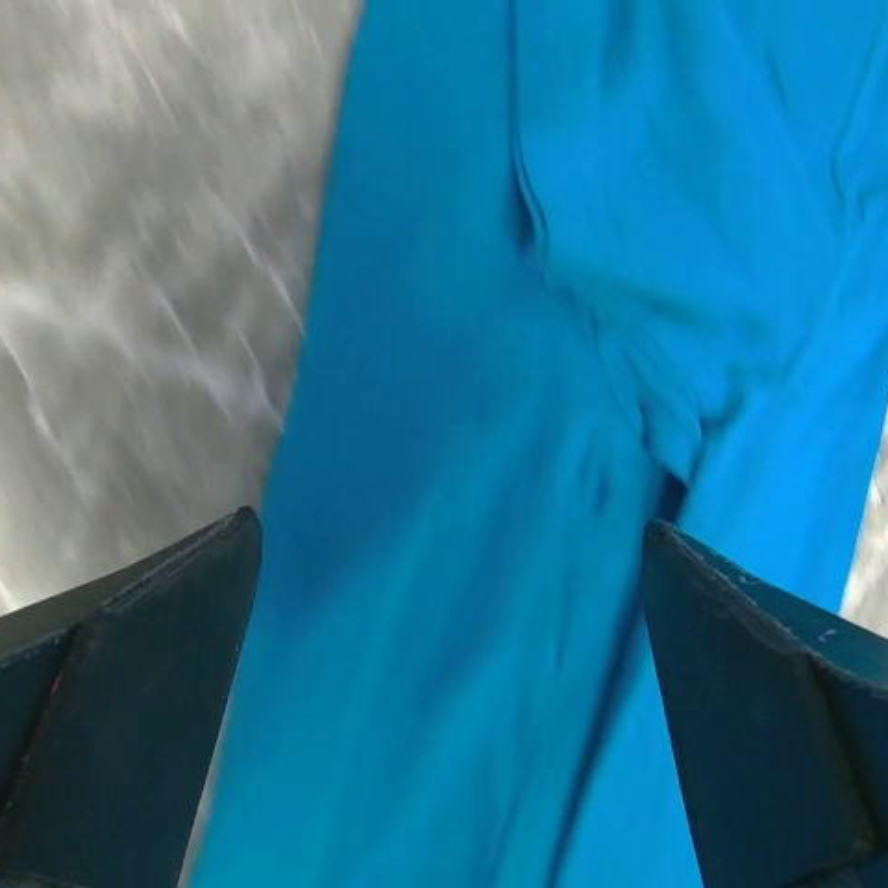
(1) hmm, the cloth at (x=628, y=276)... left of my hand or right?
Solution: Right
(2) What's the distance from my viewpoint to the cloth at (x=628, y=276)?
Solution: 195 mm
